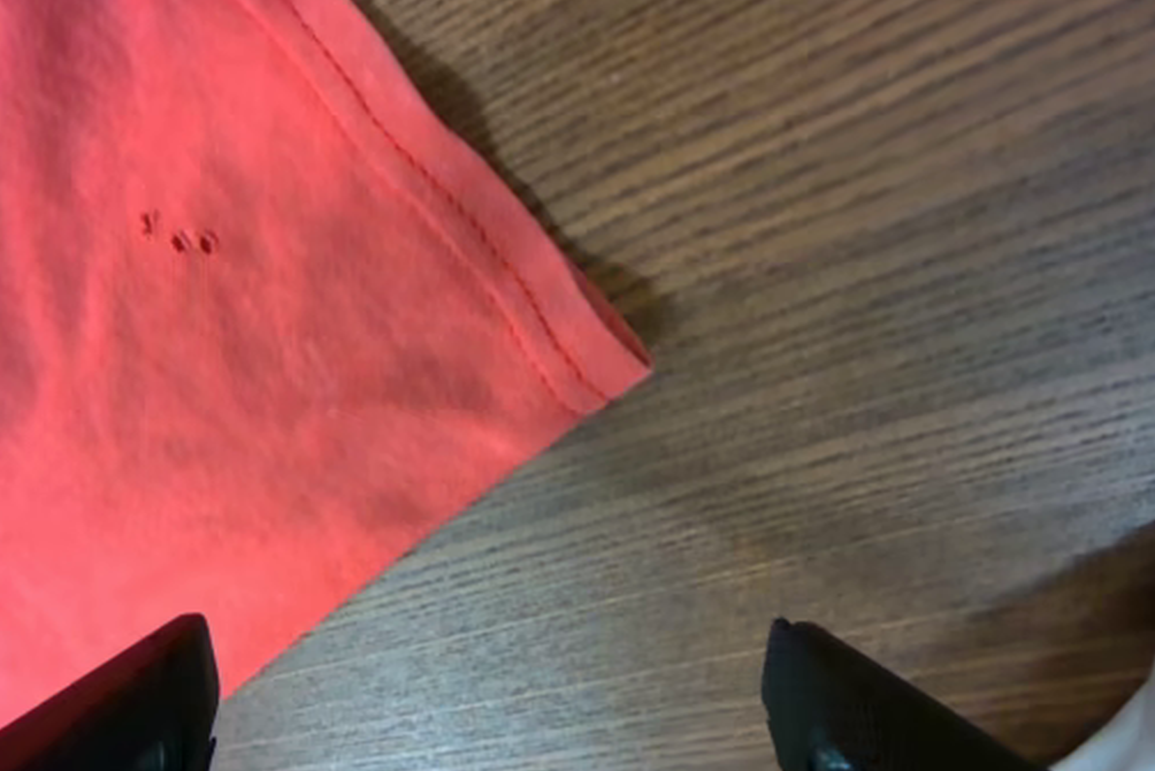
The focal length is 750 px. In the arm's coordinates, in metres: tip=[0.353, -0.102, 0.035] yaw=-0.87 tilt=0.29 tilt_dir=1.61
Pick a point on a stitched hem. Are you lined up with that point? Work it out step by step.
Stitched hem: pixel (576, 344)
Spot straight below the gripper: (564, 508)
Error right in the image ≈ 0.001 m
Error up in the image ≈ 0.032 m
Image right, in the arm's axes = (cos(yaw), sin(yaw)) = (cos(-0.87), sin(-0.87)) = (0.645, -0.764)
Image up, in the arm's axes = (-sin(yaw), cos(yaw)) = (0.764, 0.645)
Move = error right × image right + error up × image up = 0.001 × (0.645, -0.764) + 0.032 × (0.764, 0.645) = (0.025, 0.020) m
New position = tip + move = (0.353, -0.102) + (0.025, 0.020) = (0.378, -0.082) m
Distance to move = √(0.025² + 0.020²) = 0.032 m
Lined up (within 0.02 m)? 0.032 ≥ 0.02, so no
